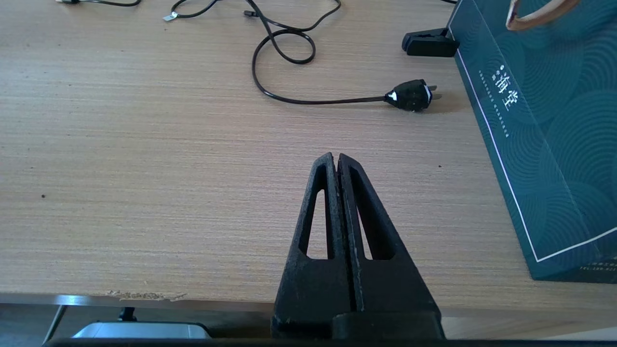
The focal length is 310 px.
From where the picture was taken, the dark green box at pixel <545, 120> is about 9.1 in away.
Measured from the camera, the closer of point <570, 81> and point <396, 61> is point <570, 81>.
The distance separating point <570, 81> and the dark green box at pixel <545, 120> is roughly 1.2 in.
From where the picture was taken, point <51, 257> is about 9.1 in away.
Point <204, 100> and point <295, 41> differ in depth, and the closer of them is point <204, 100>.
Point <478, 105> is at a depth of 12.5 in.
